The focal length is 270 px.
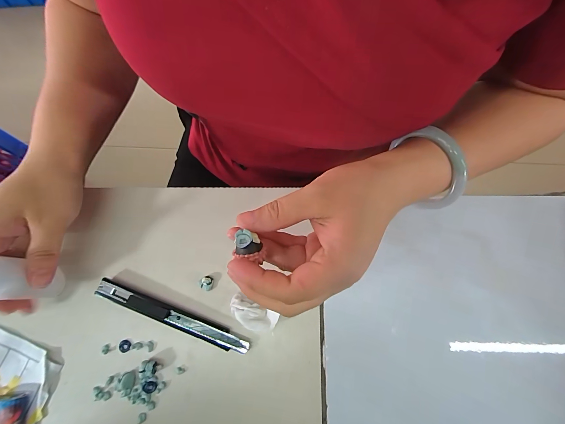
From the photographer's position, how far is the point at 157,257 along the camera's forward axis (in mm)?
243

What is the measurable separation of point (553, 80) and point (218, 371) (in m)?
0.33

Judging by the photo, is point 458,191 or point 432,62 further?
point 458,191

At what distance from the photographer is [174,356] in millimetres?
220

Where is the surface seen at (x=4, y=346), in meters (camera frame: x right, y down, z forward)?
(-0.227, 0.110, 0.224)

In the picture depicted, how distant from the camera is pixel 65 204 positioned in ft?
0.72

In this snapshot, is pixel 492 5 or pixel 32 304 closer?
pixel 492 5

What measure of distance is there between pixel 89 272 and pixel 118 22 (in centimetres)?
19.8

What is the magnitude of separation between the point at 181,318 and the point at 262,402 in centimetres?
9.2

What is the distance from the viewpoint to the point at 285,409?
20.9cm

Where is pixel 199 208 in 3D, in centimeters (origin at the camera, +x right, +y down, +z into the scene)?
(-7.7, -0.3, 25.5)

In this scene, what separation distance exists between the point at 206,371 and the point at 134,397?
0.06 m

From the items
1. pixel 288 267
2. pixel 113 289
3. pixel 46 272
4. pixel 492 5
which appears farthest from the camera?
pixel 113 289

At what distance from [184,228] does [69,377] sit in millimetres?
146

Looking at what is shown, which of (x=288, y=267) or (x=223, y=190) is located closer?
(x=288, y=267)

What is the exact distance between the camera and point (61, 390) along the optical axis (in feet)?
0.71

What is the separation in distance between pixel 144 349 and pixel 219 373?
0.212ft

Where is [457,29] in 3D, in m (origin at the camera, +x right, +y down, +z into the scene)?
(0.081, -0.085, 0.125)

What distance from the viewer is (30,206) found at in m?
0.20

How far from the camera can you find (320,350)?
21.6 cm

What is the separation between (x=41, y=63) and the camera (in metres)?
1.72

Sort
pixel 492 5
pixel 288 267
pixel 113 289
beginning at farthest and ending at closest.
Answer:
pixel 113 289 → pixel 288 267 → pixel 492 5

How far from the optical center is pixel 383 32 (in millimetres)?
126
